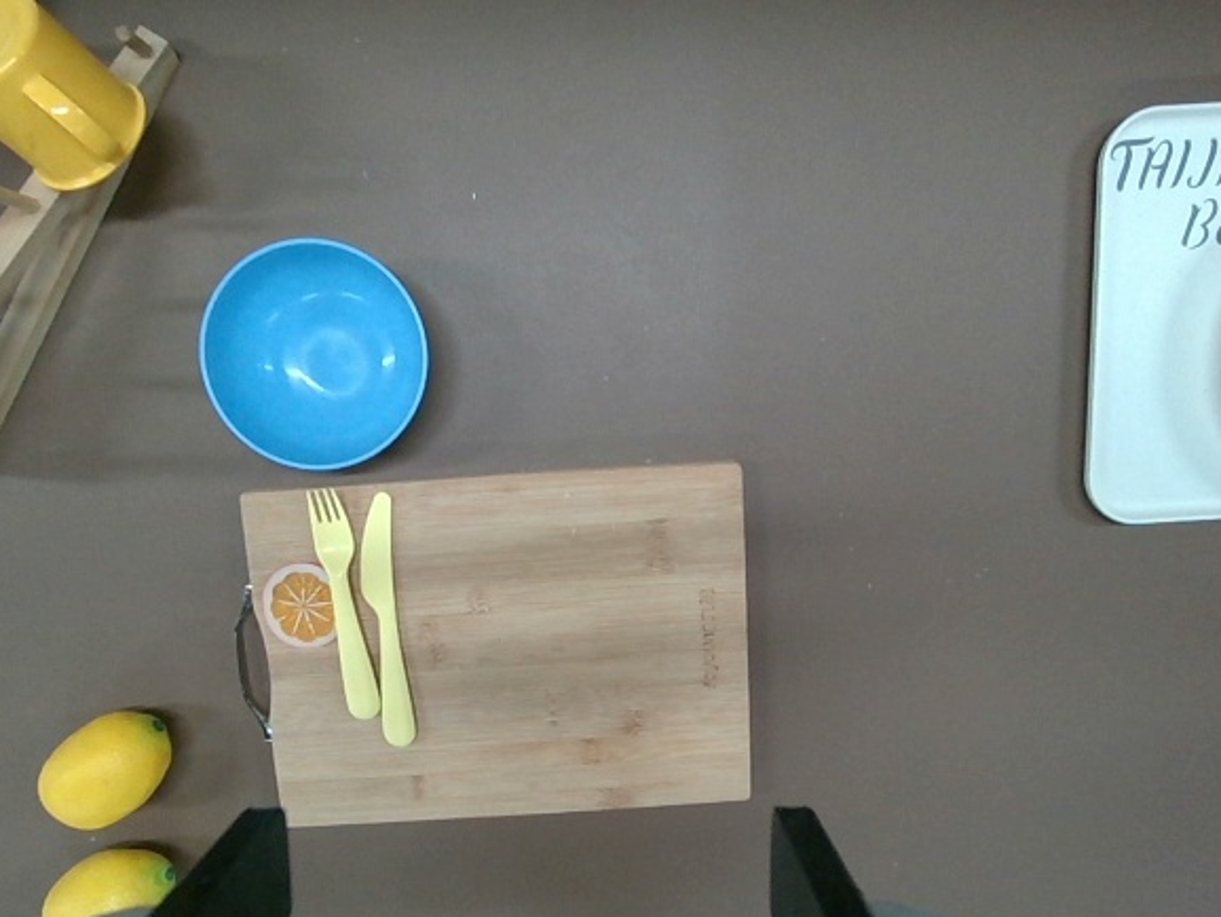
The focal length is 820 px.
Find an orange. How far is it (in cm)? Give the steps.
Position in the image: (296, 596)
Opposite edges: (293, 565), (303, 645)
Size in pixels = √((303 − 293)² + (645 − 565)²) = 81 px
Real size ≈ 5.4 cm
Distance from the camera = focal length × real size ÷ size in pixels = 820 × 5.4 ÷ 81 = 54.7 cm
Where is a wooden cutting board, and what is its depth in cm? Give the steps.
Position in the image: (573, 601)
Opposite edges: (269, 658), (746, 631)
Size in pixels = √((746 − 269)² + (658 − 631)²) = 478 px
Real size ≈ 32.2 cm
Distance from the camera = focal length × real size ÷ size in pixels = 820 × 32.2 ÷ 478 = 55.2 cm
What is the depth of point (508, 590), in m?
0.545
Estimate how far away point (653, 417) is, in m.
0.542
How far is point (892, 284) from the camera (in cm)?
53.1
